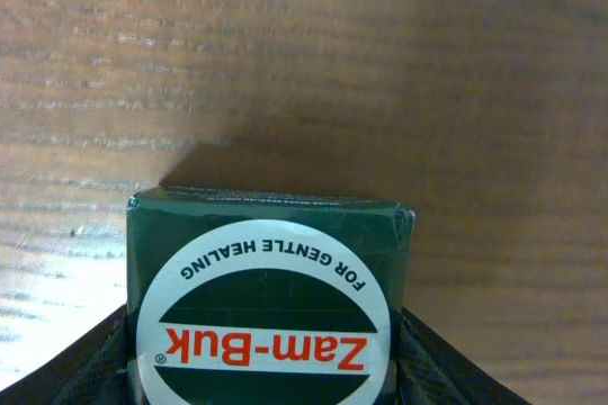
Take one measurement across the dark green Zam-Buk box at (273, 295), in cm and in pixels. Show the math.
Actual size: about 5.8 cm
Opposite edges: (128, 295), (401, 295)
Size in pixels = 401 - 128 = 273 px
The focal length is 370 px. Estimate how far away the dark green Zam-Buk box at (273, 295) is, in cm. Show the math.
Distance from the camera = focal length * actual size / size in pixels = 370 * 5.8 / 273 = 7.9 cm
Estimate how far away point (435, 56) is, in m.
0.099
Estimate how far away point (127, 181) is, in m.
0.102
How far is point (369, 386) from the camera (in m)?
0.078
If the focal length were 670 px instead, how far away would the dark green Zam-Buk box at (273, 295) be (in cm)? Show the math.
Distance from the camera = focal length * actual size / size in pixels = 670 * 5.8 / 273 = 14.2 cm
